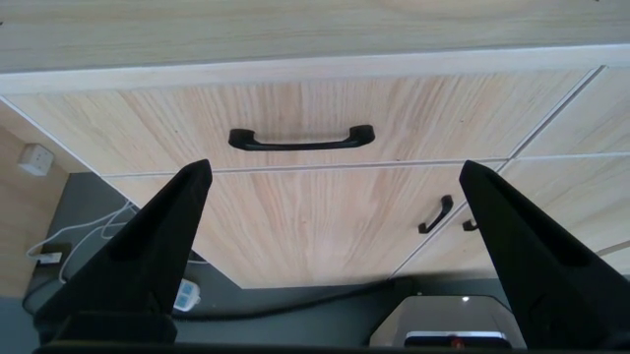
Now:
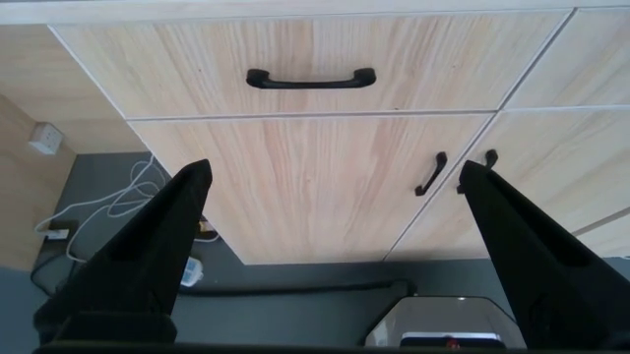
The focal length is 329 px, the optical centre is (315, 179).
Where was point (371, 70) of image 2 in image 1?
[369, 127]
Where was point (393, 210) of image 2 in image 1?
[395, 243]
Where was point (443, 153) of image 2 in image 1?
[449, 196]
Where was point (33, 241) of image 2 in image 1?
[25, 266]
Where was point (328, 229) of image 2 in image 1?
[327, 260]
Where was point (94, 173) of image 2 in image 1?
[87, 193]
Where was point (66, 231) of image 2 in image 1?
[59, 254]
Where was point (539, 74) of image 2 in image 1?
[558, 125]
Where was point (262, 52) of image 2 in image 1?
[245, 113]
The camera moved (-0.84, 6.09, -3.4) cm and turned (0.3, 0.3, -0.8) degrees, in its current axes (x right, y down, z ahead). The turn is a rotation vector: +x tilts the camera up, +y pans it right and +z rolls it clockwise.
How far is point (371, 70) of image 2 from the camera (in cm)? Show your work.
In image 1: (369, 127)
Lens distortion: small
With the camera's turn undone = (369, 127) rotated by (-0.3, -0.3, 0.8) degrees = (368, 130)
Disparity in y = 130 - 70 = 60 px
Pixels from centre = 130 - 179 = -49 px
Depth = (focal length * move down - pixels from centre * move ahead) / disparity = (329 * 6.09 - (-49) * (-3.4)) / 60 = (2003.61 - 166.6) / 60 = 1837.01 / 60 = 30.6 cm
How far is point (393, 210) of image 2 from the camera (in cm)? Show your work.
In image 1: (395, 243)
Lens distortion: small
With the camera's turn undone = (395, 243) rotated by (-0.3, -0.3, 0.8) degrees = (392, 246)
Disparity in y = 246 - 210 = 36 px
Pixels from centre = 246 - 179 = 67 px
Depth = (focal length * move down - pixels from centre * move ahead) / disparity = (329 * 6.09 - 67 * (-3.4)) / 36 = (2003.61 - (-227.8)) / 36 = 2231.41 / 36 = 62.0 cm
